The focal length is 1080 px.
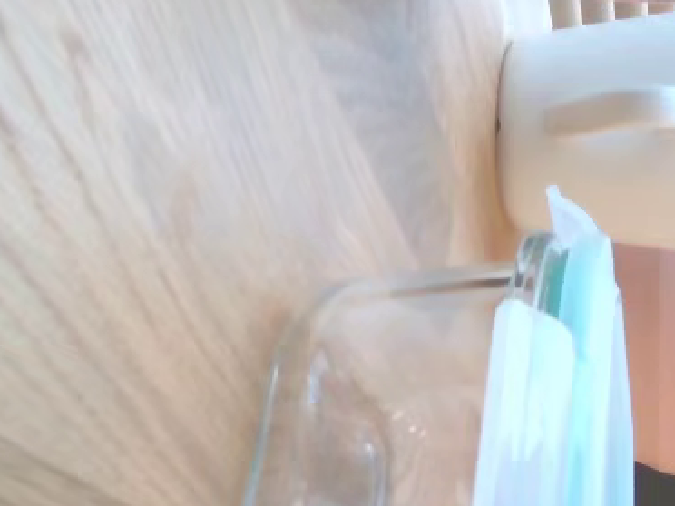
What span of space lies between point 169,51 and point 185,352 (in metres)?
0.05

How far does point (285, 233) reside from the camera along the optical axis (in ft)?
0.73

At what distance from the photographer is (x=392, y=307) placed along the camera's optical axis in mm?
215

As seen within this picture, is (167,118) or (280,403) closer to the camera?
(167,118)

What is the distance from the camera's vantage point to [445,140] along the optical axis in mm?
365

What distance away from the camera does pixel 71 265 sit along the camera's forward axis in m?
0.14

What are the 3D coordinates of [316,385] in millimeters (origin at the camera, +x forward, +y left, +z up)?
(212, 4, -26)

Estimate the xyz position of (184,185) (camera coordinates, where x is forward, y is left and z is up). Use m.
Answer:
(0.175, 0.025, 0.011)

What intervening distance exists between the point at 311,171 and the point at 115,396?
0.09 m

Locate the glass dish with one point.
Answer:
(329, 474)

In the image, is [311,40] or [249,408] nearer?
[249,408]

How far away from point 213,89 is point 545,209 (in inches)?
11.81

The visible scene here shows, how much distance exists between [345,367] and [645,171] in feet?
0.83

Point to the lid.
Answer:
[556, 454]

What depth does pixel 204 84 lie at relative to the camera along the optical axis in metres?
0.18

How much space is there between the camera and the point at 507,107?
45.5 centimetres

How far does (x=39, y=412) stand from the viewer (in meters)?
0.14

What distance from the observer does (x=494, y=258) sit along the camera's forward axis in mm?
463

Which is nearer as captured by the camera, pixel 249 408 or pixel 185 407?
pixel 185 407
